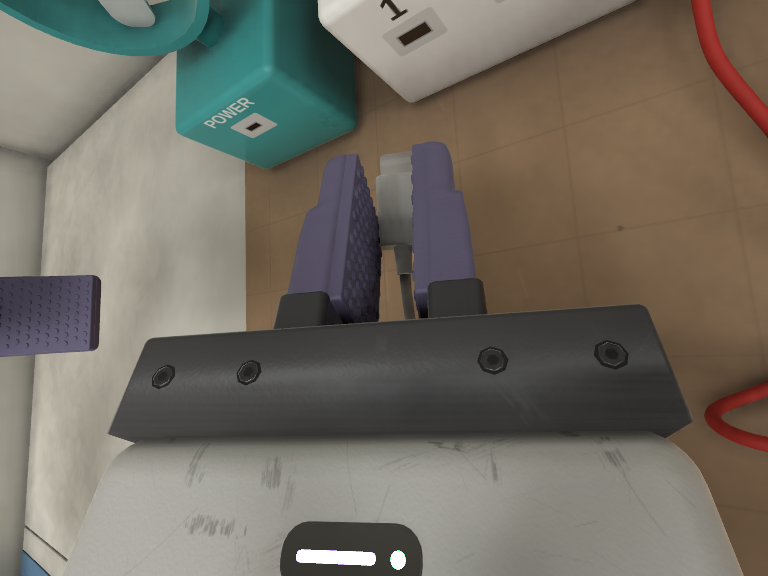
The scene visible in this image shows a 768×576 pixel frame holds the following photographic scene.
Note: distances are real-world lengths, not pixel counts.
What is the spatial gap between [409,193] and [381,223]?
1.4cm

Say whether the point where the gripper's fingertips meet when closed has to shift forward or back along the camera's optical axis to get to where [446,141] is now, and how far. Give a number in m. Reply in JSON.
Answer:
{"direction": "forward", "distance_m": 0.074}

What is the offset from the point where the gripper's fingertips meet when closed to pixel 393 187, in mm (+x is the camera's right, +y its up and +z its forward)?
(0, 5, 8)

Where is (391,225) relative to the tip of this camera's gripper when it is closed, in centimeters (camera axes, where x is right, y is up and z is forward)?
(-0.1, -0.9, 0.6)

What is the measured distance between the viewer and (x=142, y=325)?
39.1 cm

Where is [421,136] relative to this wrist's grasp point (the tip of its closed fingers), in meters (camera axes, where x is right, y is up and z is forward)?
(0.017, 0.053, 0.083)

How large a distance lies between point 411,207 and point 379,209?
11mm

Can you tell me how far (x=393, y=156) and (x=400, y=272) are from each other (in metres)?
0.043

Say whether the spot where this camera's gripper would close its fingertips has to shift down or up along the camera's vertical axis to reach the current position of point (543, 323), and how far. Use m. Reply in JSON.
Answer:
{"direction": "down", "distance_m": 0.037}

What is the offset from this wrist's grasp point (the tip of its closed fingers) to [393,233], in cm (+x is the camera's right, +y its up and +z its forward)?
(0.0, -1.2, 0.6)

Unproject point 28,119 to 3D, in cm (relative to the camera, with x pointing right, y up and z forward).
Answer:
(-49.1, 23.3, 52.8)

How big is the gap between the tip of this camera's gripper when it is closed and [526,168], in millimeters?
82

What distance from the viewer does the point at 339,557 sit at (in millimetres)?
50

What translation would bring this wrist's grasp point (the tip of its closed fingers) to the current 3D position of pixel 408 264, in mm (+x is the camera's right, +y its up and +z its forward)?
(5, -22, 6)

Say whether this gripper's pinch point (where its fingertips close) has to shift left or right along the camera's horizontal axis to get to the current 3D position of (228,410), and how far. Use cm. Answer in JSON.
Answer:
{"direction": "left", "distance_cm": 3.1}

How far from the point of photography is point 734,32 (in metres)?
0.137

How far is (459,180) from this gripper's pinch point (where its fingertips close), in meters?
0.080

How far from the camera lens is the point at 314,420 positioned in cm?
6.2

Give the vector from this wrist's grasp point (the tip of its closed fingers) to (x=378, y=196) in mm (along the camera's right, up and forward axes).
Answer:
(-6, 2, 9)

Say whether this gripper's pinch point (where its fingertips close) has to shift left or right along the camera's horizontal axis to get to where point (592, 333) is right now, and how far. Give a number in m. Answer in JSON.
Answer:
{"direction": "right", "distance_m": 0.030}
